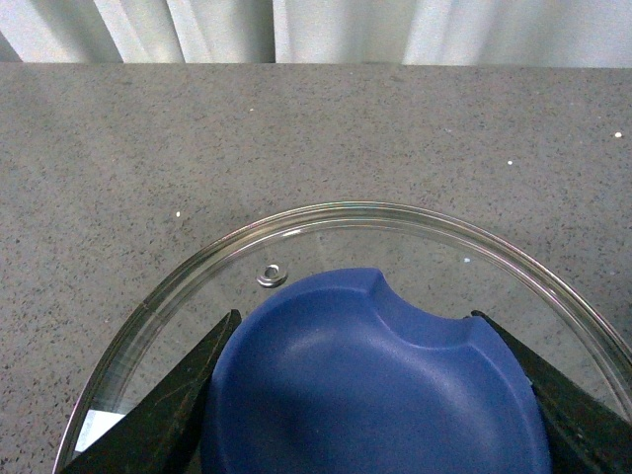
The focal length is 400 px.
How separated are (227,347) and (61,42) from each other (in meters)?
0.49

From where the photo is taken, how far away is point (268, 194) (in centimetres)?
29.5

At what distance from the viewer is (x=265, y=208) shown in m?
0.29

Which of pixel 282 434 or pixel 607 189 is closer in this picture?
pixel 282 434

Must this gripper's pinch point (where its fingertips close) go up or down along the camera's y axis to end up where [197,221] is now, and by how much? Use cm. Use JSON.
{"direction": "up", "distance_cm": 3.7}

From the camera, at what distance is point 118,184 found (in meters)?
0.32

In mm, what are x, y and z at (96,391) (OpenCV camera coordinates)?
(-65, 44, 117)

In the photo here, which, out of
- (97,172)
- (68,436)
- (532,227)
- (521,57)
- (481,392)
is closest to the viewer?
(481,392)

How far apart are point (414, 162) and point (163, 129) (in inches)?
8.79

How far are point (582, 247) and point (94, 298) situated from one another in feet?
1.02

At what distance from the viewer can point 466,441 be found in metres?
0.07

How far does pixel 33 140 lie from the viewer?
14.17 inches

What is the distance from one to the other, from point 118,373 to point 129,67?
406mm

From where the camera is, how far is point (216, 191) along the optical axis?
11.82 inches

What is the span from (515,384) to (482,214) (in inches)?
8.45

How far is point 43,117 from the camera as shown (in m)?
0.38

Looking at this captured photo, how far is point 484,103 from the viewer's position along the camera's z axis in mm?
345

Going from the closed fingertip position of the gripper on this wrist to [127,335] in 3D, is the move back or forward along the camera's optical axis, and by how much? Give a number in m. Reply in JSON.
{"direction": "forward", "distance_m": 0.024}

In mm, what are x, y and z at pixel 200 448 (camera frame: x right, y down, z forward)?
(-21, 38, 72)

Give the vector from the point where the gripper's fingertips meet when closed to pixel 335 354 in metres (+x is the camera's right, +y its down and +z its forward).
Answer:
(-0.005, 0.002, -0.020)

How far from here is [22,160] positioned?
13.53 inches

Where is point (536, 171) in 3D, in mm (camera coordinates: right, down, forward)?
(164, -53, 290)

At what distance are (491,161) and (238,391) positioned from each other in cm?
28.5

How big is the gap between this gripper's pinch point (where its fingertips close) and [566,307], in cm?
7.7

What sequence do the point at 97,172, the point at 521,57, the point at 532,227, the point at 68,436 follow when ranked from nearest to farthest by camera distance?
the point at 68,436, the point at 532,227, the point at 97,172, the point at 521,57

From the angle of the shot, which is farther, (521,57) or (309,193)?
(521,57)

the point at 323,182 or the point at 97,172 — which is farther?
the point at 97,172
